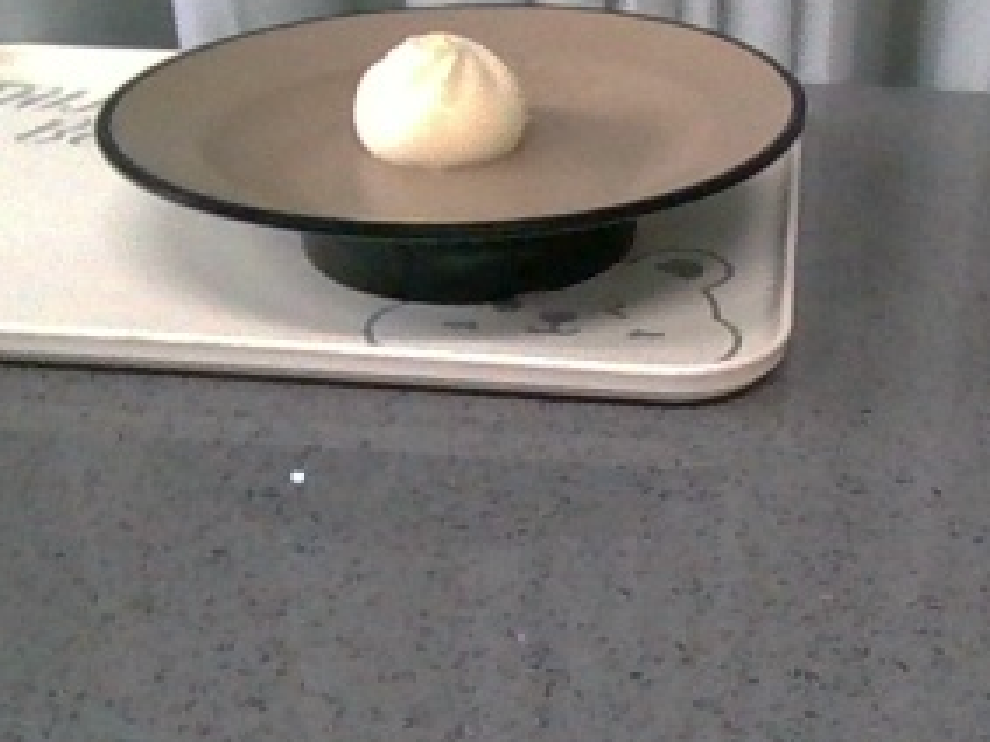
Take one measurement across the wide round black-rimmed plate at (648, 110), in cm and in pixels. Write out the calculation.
True size: about 20.4 cm
Edges: (106, 154), (781, 154)
Apparent size = 781 - 106 = 675 px
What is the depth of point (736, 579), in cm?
32.8
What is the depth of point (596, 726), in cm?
28.4
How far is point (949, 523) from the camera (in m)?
0.351
